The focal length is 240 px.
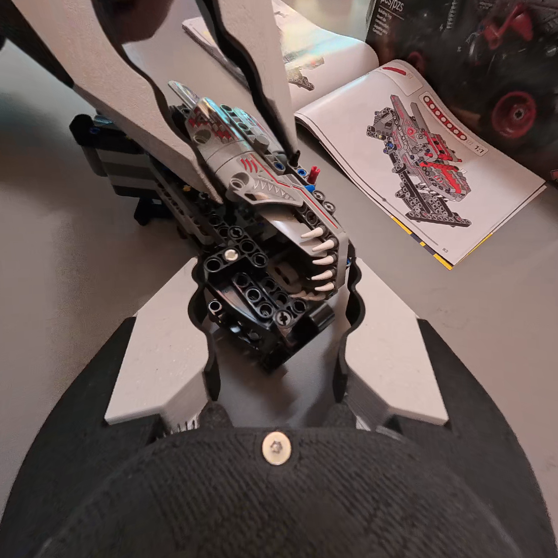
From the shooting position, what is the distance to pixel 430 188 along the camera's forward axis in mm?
201

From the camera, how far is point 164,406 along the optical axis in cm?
6.1

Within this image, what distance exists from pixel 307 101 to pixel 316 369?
23.7cm

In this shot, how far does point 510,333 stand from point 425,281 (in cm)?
5.9

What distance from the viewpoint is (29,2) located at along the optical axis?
0.244 feet

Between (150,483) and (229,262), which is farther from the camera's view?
(229,262)

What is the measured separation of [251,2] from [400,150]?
17.3cm

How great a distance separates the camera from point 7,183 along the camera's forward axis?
19.5cm

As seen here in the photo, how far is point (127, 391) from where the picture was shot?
6.3cm

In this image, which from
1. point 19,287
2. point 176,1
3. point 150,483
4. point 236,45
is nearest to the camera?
point 150,483

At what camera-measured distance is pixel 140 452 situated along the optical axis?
0.049 meters

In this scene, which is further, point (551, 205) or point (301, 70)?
point (301, 70)

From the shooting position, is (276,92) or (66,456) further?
(276,92)

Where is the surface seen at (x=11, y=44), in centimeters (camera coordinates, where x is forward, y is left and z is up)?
(26.5, 29.4, 25.9)

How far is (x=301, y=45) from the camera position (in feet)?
0.864

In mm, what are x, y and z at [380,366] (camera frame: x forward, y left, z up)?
(71, -29, -25)

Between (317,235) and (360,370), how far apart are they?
0.063 metres

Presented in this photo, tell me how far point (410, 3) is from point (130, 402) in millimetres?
337

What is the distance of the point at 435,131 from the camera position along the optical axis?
222mm

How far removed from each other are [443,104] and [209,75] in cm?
23.1

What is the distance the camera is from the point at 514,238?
0.185 meters

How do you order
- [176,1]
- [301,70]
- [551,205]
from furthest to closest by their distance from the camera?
1. [176,1]
2. [301,70]
3. [551,205]

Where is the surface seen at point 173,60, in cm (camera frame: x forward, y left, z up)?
(26.1, 11.4, 23.5)
